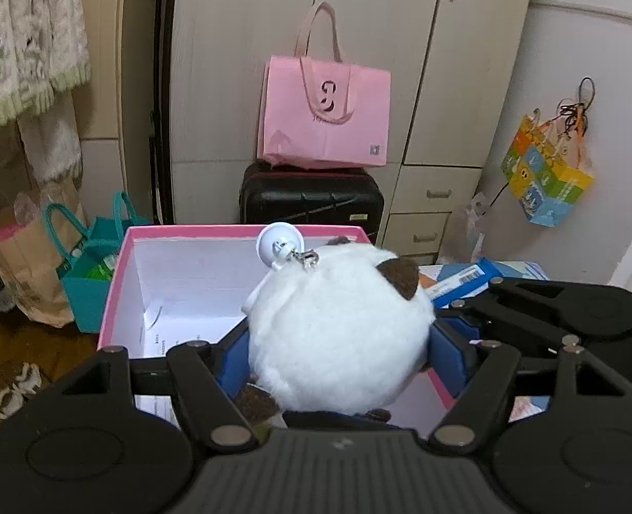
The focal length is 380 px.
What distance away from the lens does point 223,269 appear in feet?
1.098

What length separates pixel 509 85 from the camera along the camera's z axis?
43.19 inches

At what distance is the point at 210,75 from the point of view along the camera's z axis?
0.870m

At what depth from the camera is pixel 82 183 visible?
1.059m

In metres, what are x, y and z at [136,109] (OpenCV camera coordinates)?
(-0.570, -0.453, 1.041)

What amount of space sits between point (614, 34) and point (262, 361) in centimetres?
112.6

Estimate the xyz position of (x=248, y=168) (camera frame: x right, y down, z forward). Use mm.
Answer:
(-185, -240, 1010)

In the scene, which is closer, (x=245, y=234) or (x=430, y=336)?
(x=430, y=336)

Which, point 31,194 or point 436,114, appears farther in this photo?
point 436,114

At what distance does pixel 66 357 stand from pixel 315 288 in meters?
1.195

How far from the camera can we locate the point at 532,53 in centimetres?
97.0

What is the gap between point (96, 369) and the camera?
0.086m

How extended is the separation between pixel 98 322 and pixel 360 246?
94.0 centimetres

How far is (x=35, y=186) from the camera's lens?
0.918 m

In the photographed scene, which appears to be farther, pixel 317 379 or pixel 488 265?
pixel 488 265

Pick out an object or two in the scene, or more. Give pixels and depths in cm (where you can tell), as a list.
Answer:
- teal bag (88, 265): 89.1 cm
- white suction-cup hanger (280, 245)
- round white plush toy (336, 330): 12.8 cm
- pink tote bag (326, 120): 89.4 cm
- open pink box (234, 228): 31.6 cm
- black suitcase (311, 202): 91.5 cm

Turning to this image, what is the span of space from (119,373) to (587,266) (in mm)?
1074

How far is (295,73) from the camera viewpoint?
33.72 inches
